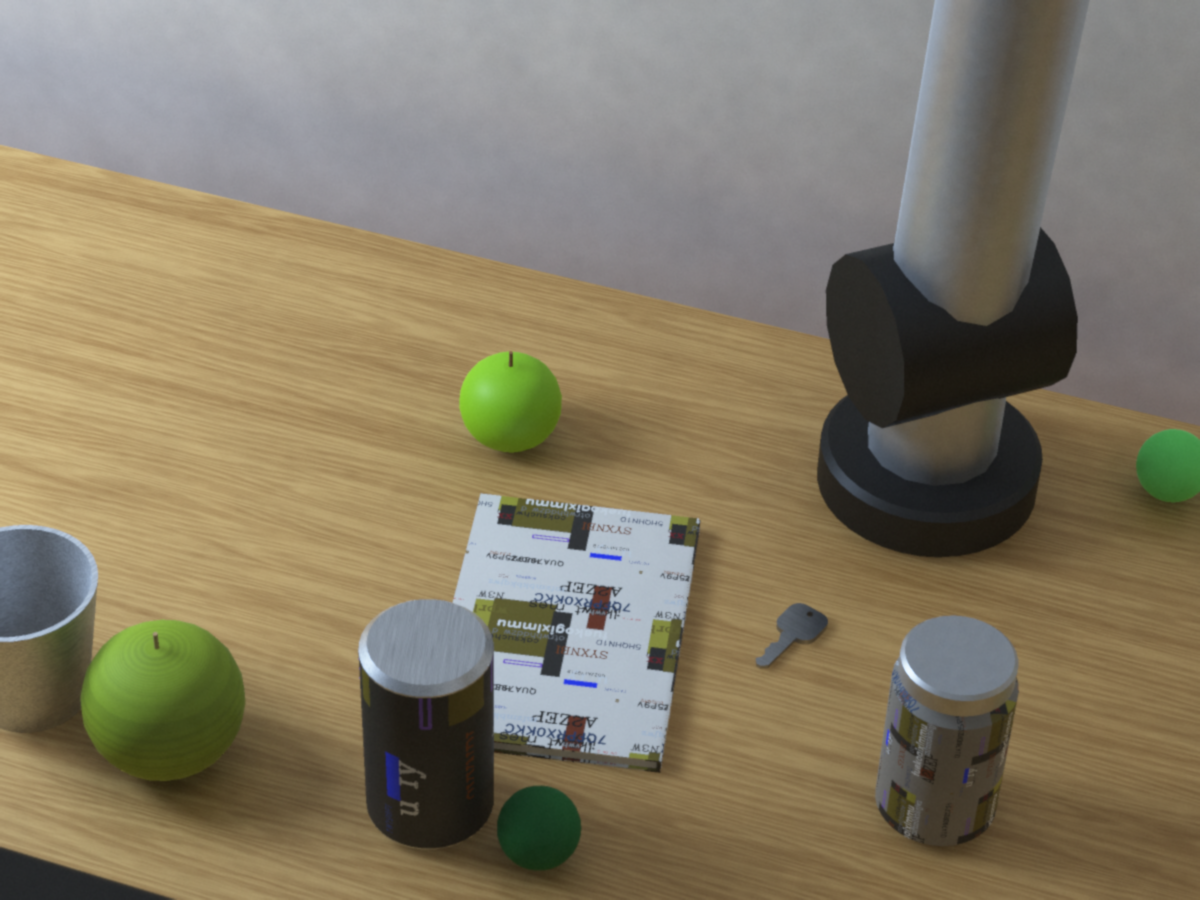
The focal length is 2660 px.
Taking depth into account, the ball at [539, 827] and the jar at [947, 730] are 21 centimeters apart.
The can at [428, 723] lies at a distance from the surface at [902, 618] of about 32 centimeters.
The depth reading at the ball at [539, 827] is 132 centimeters.
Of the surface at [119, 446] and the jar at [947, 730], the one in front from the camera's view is the jar at [947, 730].
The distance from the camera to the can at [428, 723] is 129 centimeters.
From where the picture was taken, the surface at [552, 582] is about 149 centimeters away.
